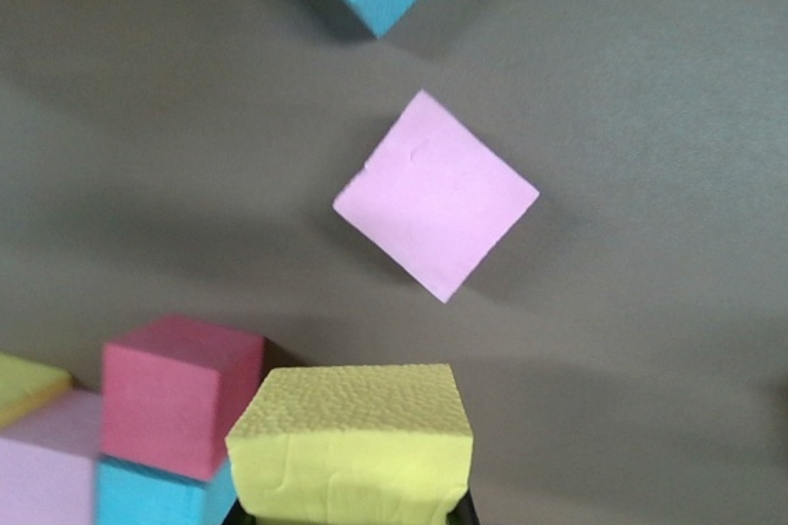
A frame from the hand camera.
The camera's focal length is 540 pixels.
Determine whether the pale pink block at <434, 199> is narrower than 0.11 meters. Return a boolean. True
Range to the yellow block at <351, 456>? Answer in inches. 4.9
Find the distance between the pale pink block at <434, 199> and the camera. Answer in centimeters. 21.7
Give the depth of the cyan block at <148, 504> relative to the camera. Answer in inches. 10.7
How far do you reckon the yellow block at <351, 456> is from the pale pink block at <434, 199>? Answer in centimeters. 12.4
